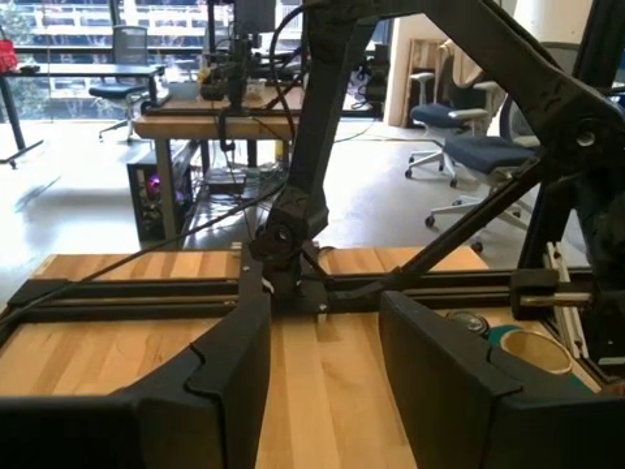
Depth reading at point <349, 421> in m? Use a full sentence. Measured from the camera, point <349, 421> is 0.4 m away.
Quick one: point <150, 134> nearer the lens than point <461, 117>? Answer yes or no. yes
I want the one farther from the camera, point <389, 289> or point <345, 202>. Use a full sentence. Of the two, point <389, 289> and point <345, 202>, the farther is point <345, 202>.
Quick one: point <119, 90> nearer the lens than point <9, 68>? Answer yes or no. no
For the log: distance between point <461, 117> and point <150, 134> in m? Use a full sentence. A straight line from point <461, 117> to point <150, 134> would be 2.2 m long.
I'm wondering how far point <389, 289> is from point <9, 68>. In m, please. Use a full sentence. Between point <9, 68> and point <389, 289>, the distance is 4.2 m.
